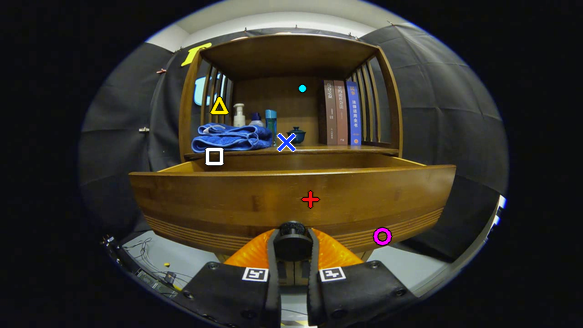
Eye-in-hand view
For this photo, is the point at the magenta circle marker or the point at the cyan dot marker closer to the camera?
The point at the magenta circle marker
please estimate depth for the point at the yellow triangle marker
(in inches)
About 17.8 inches
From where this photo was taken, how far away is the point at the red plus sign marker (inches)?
About 5.8 inches
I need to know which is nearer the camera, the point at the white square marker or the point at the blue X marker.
The point at the white square marker
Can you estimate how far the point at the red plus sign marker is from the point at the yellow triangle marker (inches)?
About 20.6 inches
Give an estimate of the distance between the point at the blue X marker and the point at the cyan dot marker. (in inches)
About 11.6 inches
